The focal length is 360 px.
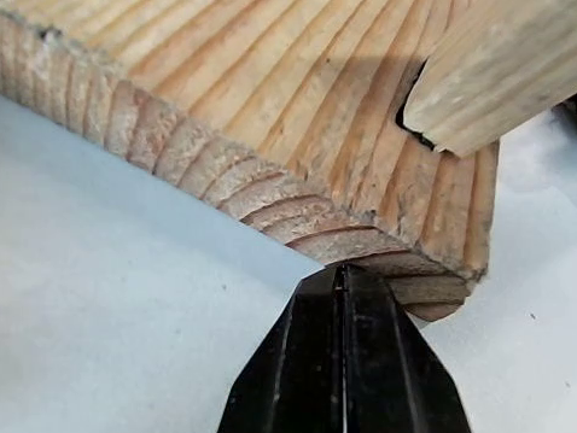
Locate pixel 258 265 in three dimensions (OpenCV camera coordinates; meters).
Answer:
(-0.007, 0.012, 0.091)

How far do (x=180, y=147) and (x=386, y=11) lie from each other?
83mm

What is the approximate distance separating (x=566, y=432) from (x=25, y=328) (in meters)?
0.130

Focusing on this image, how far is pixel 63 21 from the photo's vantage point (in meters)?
0.084

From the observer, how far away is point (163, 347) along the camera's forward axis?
3.04 inches

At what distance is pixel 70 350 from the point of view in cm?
7.3

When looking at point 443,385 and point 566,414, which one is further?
point 566,414

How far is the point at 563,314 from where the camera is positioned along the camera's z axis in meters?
0.108

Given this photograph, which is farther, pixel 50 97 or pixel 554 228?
pixel 554 228

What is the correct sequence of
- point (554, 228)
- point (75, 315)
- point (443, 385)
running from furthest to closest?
1. point (554, 228)
2. point (75, 315)
3. point (443, 385)

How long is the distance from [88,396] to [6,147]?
0.191 ft

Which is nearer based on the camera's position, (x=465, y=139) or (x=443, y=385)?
(x=443, y=385)

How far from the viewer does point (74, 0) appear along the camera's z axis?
0.286 feet

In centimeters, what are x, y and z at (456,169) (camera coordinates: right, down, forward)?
(4.5, -1.3, 9.4)

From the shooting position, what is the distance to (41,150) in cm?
9.3

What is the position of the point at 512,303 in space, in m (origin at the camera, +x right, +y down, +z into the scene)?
(0.068, 0.026, 0.103)

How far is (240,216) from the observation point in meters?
0.095

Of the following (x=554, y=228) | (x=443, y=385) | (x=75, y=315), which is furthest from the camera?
(x=554, y=228)

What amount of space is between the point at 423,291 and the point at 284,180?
0.144 feet

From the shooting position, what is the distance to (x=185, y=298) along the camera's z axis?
84 millimetres

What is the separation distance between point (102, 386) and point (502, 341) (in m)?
0.098

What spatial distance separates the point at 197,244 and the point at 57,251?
0.028 m

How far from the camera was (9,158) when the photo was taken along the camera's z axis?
0.090 metres
